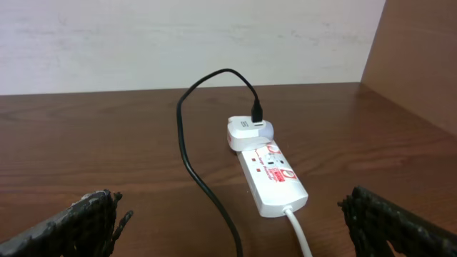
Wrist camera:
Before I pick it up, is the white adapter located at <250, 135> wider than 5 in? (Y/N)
N

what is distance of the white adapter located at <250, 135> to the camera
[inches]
Around 13.6 in

